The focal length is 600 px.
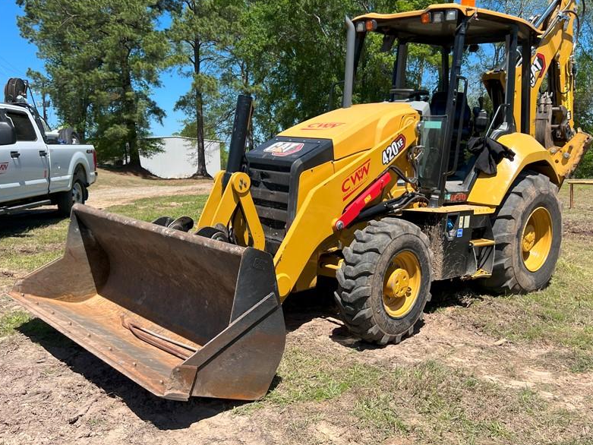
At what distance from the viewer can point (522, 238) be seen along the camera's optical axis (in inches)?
244

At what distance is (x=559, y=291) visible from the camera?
647 cm

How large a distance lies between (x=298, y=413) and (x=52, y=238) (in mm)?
7165

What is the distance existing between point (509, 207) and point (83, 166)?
9.03 metres

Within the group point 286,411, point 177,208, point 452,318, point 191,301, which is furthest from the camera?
point 177,208

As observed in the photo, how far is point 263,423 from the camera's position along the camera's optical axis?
12.1ft

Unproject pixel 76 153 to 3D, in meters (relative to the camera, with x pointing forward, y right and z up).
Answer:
(11.83, -4.27, 1.36)

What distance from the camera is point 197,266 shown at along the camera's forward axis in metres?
4.42

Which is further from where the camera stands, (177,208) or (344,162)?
(177,208)

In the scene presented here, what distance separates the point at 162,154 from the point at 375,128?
3217 centimetres

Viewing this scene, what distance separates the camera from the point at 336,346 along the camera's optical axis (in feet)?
16.1

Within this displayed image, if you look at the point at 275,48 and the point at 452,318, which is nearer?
the point at 452,318

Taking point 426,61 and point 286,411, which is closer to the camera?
point 286,411

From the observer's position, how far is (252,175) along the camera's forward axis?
527 centimetres

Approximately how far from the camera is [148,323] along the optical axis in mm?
4856

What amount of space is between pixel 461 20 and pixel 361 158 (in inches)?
66.6

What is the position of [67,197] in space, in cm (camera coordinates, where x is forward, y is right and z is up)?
(1175, -439, 50)

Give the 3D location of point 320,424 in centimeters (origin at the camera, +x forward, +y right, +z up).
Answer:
(367, 15, -122)

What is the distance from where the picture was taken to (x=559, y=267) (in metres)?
7.57

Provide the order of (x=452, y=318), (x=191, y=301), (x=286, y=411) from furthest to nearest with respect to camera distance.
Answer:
(x=452, y=318) > (x=191, y=301) > (x=286, y=411)

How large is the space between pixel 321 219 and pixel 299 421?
167 cm

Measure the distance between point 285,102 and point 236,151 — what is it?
25858 millimetres

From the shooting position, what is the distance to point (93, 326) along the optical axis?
4.74m
